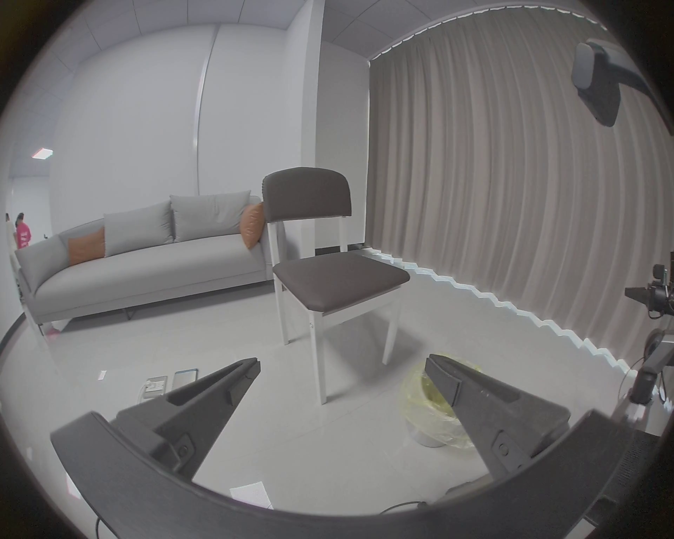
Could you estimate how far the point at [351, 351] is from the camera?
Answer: 0.82 m.
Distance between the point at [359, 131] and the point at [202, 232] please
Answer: 2.20 m.
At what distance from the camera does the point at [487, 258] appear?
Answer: 1.26 m.
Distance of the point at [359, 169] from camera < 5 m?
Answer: Yes.
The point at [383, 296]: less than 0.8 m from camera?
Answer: Yes.
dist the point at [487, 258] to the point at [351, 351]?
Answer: 1.35 m.
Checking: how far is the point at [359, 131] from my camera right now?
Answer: 2.02 m.
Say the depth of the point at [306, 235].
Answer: 1.37 m.
